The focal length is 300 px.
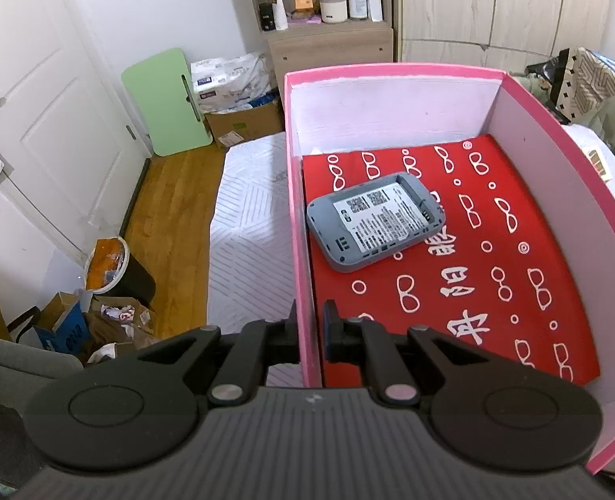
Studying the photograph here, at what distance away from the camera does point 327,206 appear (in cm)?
21.1

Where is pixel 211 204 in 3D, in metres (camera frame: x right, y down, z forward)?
(-0.430, -0.200, 1.264)

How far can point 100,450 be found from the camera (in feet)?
0.120

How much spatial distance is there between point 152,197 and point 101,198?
11.66 inches

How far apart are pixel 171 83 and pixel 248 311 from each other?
1.464 meters

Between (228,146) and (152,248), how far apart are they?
2.073ft

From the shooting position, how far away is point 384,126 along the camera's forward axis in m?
0.250

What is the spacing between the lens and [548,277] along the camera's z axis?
0.171 meters

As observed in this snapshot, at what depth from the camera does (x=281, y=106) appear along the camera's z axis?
1243 millimetres

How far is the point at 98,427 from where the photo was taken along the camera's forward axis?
42 millimetres

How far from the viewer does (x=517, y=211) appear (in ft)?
0.669

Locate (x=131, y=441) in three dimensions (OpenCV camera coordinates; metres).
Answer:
(-0.035, 0.038, 0.041)

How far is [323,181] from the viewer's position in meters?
0.240

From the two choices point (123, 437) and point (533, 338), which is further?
point (533, 338)

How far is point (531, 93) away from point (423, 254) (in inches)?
47.50

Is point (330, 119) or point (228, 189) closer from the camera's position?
point (330, 119)

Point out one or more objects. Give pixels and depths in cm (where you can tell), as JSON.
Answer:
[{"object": "bin", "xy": [117, 271], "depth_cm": 86.3}, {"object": "pink box", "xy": [303, 271]}]

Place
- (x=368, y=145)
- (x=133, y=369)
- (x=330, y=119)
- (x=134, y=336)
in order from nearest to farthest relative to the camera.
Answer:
(x=133, y=369)
(x=330, y=119)
(x=368, y=145)
(x=134, y=336)
